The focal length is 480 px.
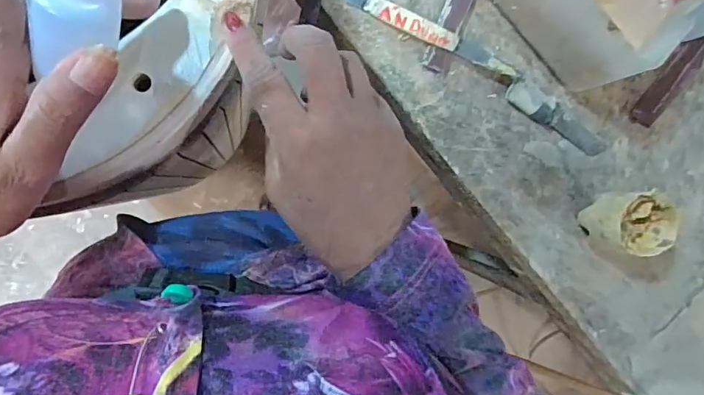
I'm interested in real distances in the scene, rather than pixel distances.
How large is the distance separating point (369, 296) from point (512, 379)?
9.8 centimetres

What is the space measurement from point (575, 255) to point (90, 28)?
440mm

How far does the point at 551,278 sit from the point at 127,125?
39.1 centimetres

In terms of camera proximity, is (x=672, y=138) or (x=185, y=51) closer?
(x=185, y=51)

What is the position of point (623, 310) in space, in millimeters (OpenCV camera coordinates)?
(255, 107, 483)

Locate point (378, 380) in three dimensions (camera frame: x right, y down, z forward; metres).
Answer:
(0.009, 0.069, 0.183)

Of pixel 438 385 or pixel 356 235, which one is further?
pixel 356 235

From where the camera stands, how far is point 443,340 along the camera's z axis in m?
0.26

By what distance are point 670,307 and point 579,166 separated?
0.549 ft

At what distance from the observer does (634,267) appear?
48.9cm

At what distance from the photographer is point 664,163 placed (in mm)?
495

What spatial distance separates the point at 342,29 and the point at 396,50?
0.05 meters

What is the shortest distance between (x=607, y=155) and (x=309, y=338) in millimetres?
401

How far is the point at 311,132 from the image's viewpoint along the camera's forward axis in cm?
23.2

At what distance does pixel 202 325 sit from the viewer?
7.43 inches

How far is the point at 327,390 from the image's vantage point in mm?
173

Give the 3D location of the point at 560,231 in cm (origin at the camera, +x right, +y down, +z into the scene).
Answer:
(19.2, 3.1, 46.6)

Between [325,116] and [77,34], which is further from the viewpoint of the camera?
[325,116]

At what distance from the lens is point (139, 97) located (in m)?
0.25

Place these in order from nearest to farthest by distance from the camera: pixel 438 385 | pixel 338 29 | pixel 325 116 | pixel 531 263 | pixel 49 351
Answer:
pixel 49 351 < pixel 438 385 < pixel 325 116 < pixel 338 29 < pixel 531 263

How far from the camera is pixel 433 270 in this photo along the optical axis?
0.856ft

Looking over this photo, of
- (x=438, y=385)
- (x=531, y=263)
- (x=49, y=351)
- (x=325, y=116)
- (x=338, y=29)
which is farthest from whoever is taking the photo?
(x=531, y=263)

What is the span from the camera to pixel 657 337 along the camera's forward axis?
49.0cm
